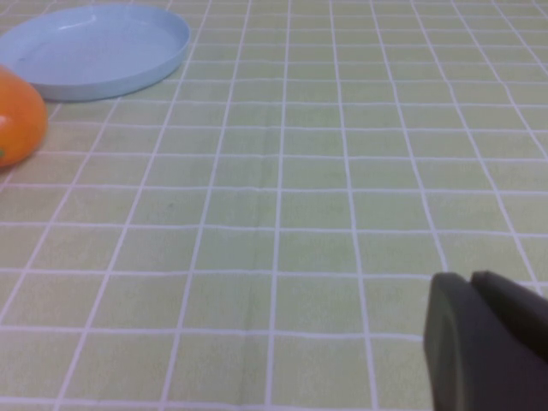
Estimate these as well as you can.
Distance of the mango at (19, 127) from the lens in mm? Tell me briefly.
328 mm from the camera.
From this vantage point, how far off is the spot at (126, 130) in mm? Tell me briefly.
383 mm, roughly.
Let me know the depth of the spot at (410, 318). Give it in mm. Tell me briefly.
The camera is 259 mm from the spot at (410, 318).
